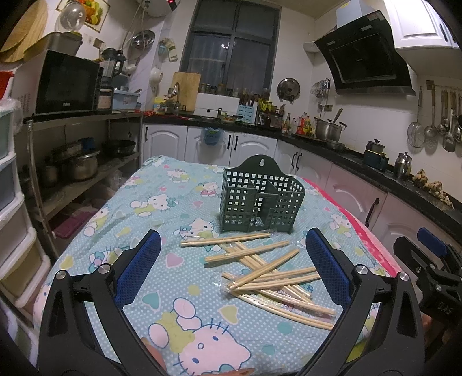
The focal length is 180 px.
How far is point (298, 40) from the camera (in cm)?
167.0
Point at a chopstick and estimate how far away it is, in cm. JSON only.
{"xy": [249, 251], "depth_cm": 31.3}
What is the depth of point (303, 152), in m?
1.136
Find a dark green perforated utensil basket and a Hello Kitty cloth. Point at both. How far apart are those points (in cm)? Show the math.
Dark green perforated utensil basket: pixel (260, 197), depth ≈ 36.2 cm
Hello Kitty cloth: pixel (201, 329), depth ≈ 16.4 cm
Offset across the image ≈ 18.1 cm
Depth offset = 36.2 − 16.4 = 19.8 cm
Distance = √(offset across the image² + depth offset²) = √(18.1² + 19.8²) = 26.8 cm
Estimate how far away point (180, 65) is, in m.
1.718
